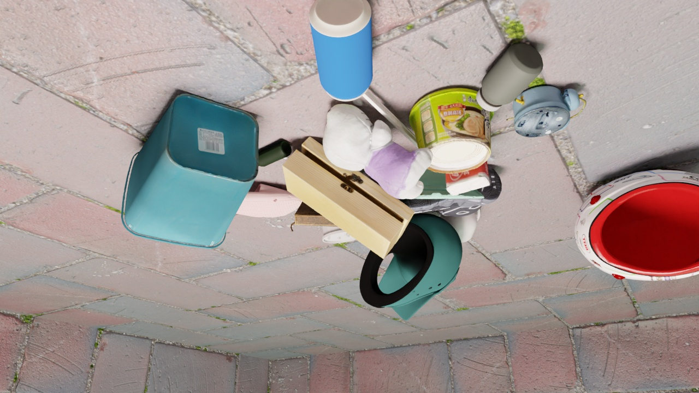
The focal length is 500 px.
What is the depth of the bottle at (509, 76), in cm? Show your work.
Opposite edges: (535, 47), (481, 107)
Actual span ≈ 12.3 cm
Apparent span = √((535 - 481)² + (107 - 47)²) = 81 px
Distance = focal length · actual span / apparent span = 500 · 12.3 / 81 = 75.9 cm
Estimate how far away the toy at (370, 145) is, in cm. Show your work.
Opposite edges: (324, 131), (423, 184)
Actual span ≈ 19.5 cm
Apparent span = √((423 - 324)² + (184 - 131)²) = 112 px
Distance = focal length · actual span / apparent span = 500 · 19.5 / 112 = 87.1 cm
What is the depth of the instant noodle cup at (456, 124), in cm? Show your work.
Opposite edges: (451, 86), (451, 173)
Actual span ≈ 15.0 cm
Apparent span = 173 - 86 = 87 px
Distance = focal length · actual span / apparent span = 500 · 15.0 / 87 = 86.2 cm
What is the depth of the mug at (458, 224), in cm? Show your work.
Opposite edges: (441, 217), (479, 217)
Actual span ≈ 9.4 cm
Apparent span = 479 - 441 = 38 px
Distance = focal length · actual span / apparent span = 500 · 9.4 / 38 = 123.7 cm
